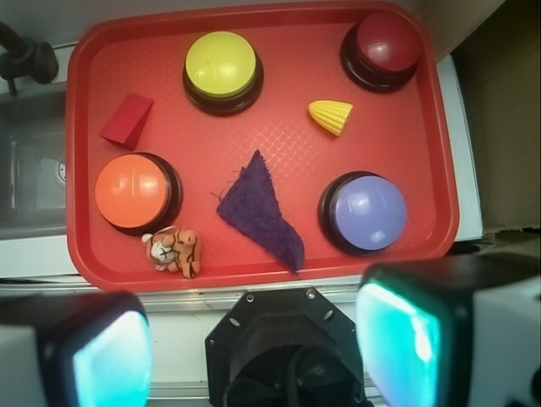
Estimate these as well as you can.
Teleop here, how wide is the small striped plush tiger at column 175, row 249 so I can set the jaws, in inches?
Looks like 2.2 in.

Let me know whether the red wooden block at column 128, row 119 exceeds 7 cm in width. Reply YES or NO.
NO.

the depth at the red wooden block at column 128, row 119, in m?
0.309 m or so.

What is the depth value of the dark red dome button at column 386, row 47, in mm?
It's roughly 287 mm from the lens.

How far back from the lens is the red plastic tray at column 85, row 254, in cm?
It's about 30.1 cm away.

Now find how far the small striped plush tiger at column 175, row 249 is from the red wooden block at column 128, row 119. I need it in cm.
Straight line: 15.7 cm.

